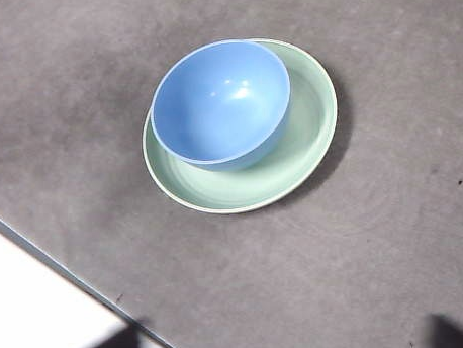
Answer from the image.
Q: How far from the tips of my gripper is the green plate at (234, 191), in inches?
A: Roughly 12.9 inches.
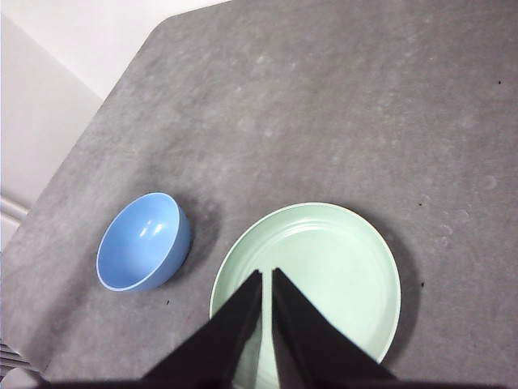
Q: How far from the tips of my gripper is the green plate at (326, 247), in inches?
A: Roughly 10.9 inches.
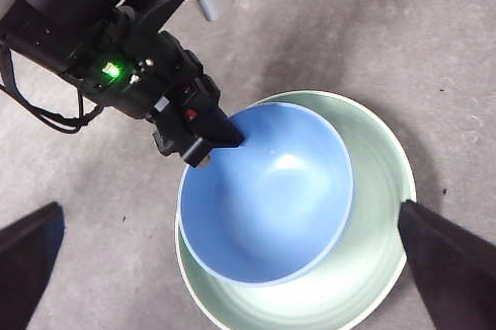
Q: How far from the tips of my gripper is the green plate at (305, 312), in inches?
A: Roughly 9.7 inches.
